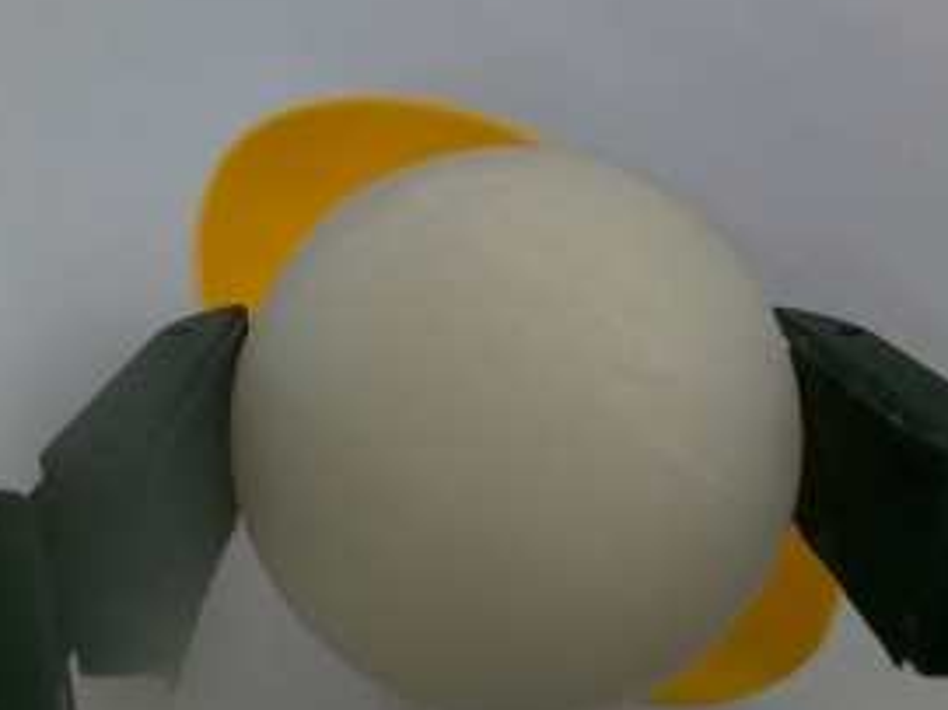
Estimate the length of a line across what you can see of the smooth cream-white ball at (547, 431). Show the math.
True size ~ 6.0 cm
Opposite edges: (236, 431), (799, 431)
Apparent size = 799 - 236 = 563 px
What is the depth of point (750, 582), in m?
0.08
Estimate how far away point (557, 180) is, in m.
0.08
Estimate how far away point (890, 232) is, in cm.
18.2
